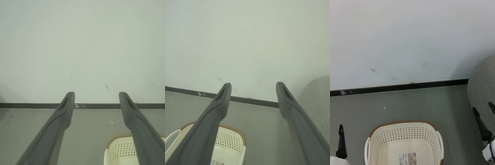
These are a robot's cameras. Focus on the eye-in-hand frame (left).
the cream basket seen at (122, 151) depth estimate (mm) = 448
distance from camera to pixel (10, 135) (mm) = 651
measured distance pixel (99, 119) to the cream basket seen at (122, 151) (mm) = 232
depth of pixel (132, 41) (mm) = 478
